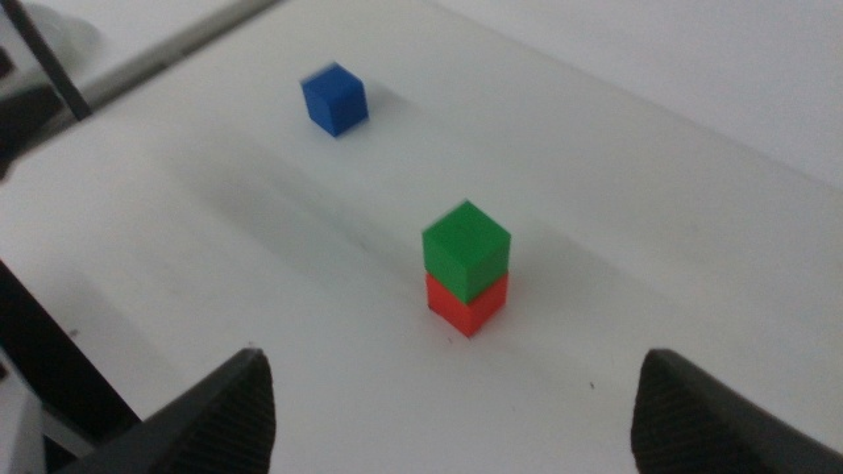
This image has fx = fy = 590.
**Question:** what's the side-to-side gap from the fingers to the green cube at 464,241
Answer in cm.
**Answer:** right 2.4

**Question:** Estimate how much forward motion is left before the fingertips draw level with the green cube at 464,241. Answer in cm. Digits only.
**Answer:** 32.4

